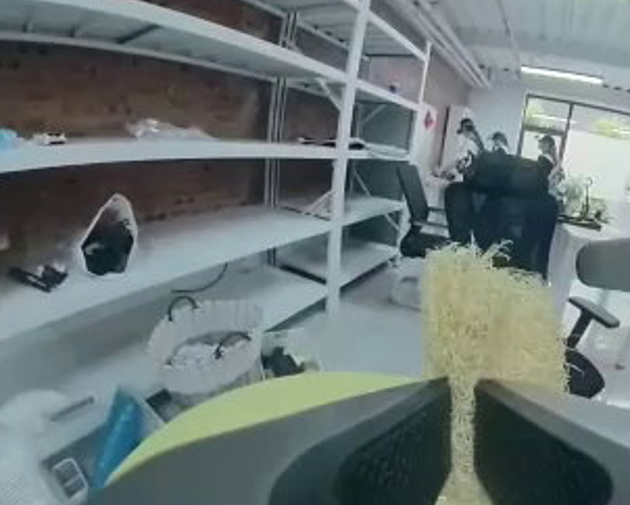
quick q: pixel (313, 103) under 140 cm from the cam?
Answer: no
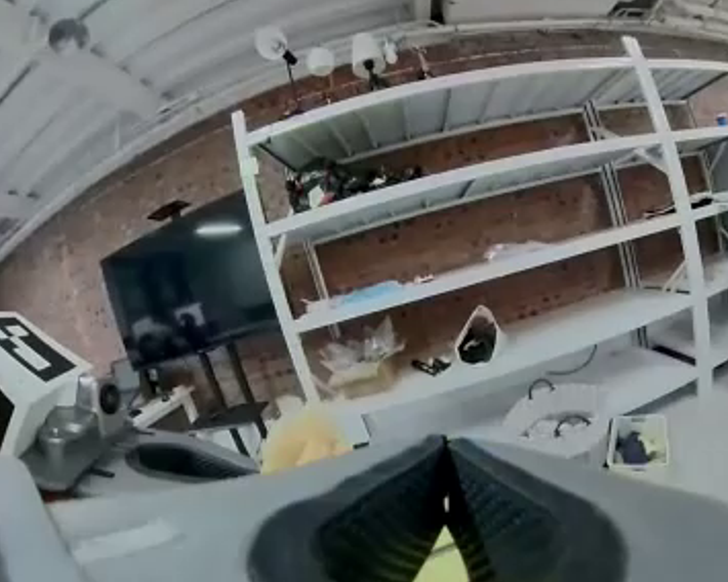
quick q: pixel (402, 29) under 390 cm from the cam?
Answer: yes
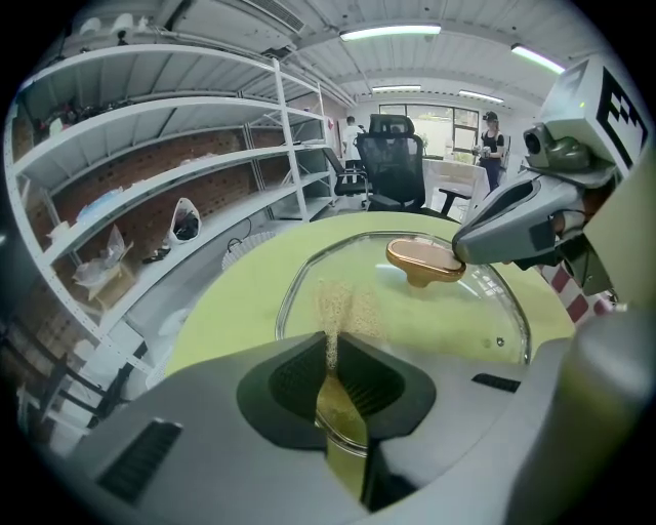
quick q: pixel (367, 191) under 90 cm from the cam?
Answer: no
